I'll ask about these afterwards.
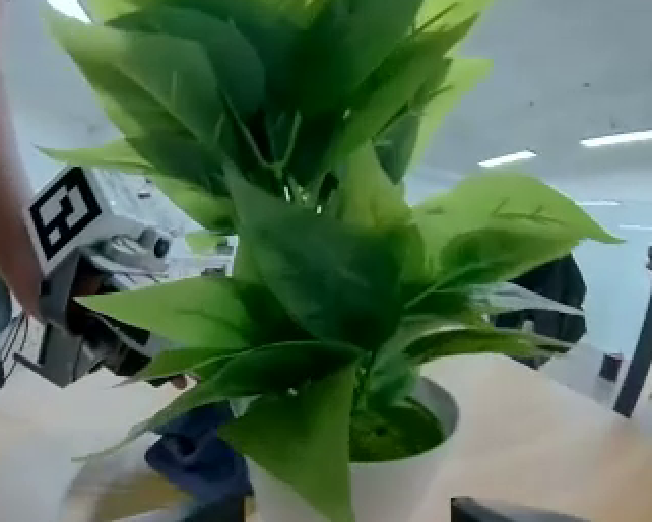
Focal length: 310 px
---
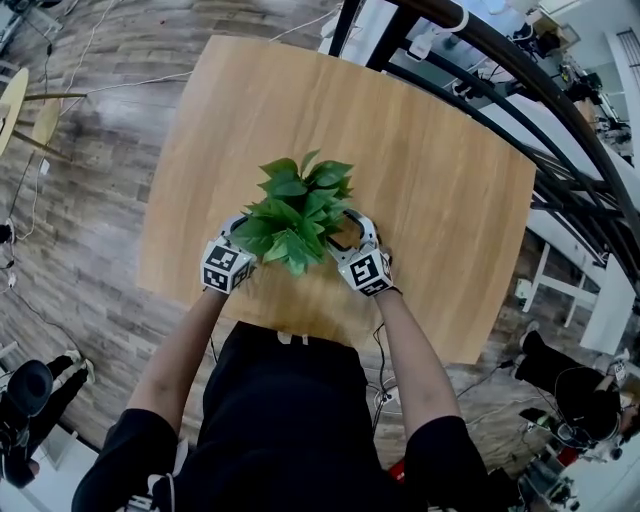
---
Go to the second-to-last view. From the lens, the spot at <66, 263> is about 18.0 centimeters away.
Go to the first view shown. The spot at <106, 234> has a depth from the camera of 19.9 centimeters.
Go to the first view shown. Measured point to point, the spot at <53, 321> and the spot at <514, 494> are 38.5 centimeters apart.
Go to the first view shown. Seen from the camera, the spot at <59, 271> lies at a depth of 18.0 centimeters.
